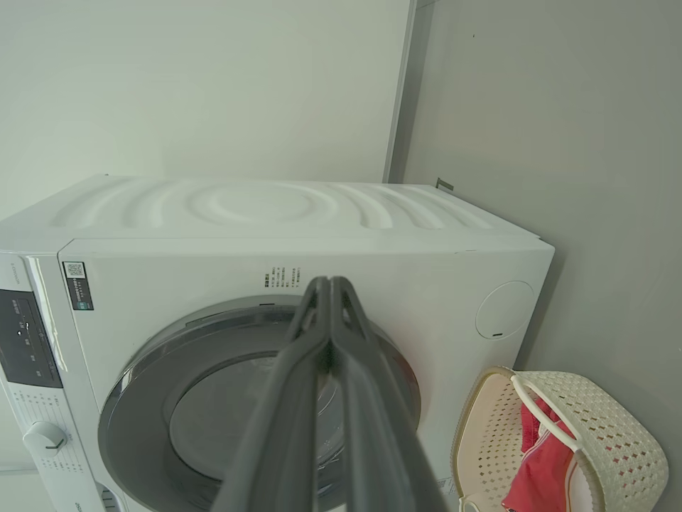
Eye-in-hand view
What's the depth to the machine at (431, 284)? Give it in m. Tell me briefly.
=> The depth of the machine at (431, 284) is 0.458m.
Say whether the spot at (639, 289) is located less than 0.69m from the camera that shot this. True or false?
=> true
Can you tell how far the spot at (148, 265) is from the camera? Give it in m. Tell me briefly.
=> The spot at (148, 265) appears at a camera distance of 0.402m.
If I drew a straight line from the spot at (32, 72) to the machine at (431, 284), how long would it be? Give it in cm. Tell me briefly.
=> Taking depth into account, the spot at (32, 72) and the machine at (431, 284) are 99.6cm apart.
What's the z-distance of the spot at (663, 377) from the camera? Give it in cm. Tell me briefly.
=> The camera sees the spot at (663, 377) at a depth of 36.6cm.
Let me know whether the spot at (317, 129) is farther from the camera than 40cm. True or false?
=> true
